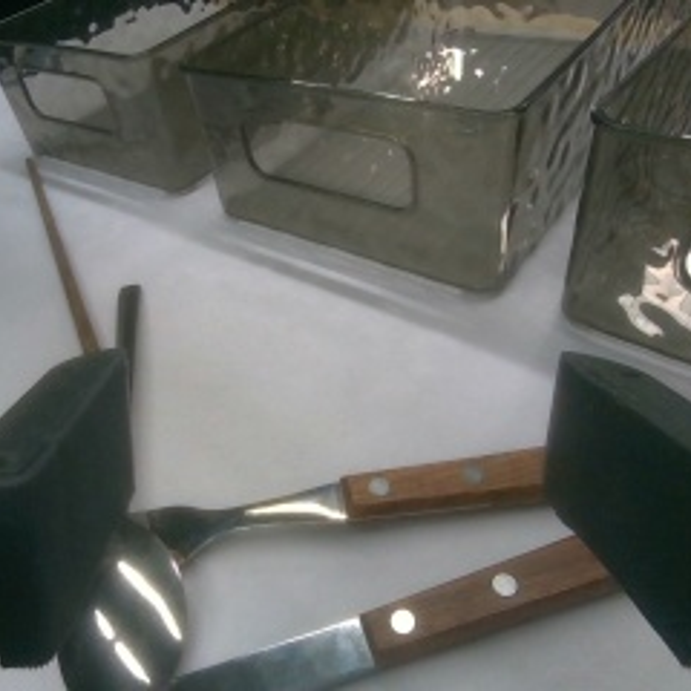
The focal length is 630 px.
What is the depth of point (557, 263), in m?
0.254
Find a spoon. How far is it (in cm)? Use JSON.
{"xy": [122, 649], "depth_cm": 17.0}
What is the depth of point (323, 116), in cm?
23.6
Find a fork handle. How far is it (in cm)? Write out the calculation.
Pixel: (499, 479)
Opposite edges: (441, 461), (448, 510)
Apparent size = sqrt((448 - 441)^2 + (510 - 461)^2) = 49 px
Real size ≈ 1.4 cm
Distance from the camera = focal length * real size / apparent size = 630 * 1.4 / 49 = 18.0 cm
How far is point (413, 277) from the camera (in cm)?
26.3
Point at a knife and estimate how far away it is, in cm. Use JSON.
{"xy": [554, 577], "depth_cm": 15.5}
